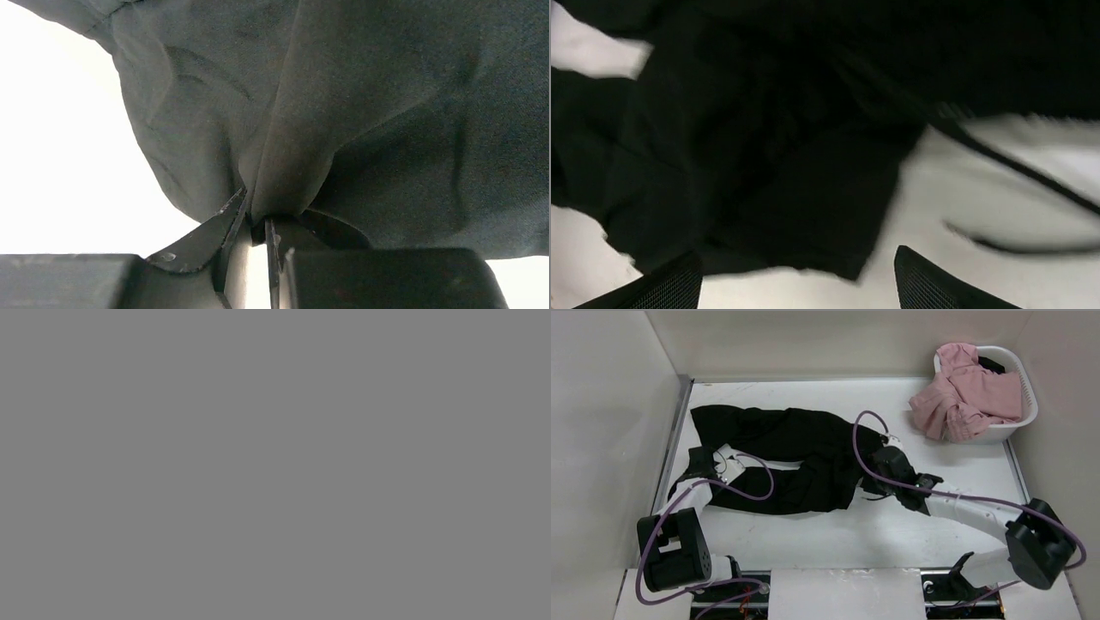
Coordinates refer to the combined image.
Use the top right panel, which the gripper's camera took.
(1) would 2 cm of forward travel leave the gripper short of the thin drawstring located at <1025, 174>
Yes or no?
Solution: Yes
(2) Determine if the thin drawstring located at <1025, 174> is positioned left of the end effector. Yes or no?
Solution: No
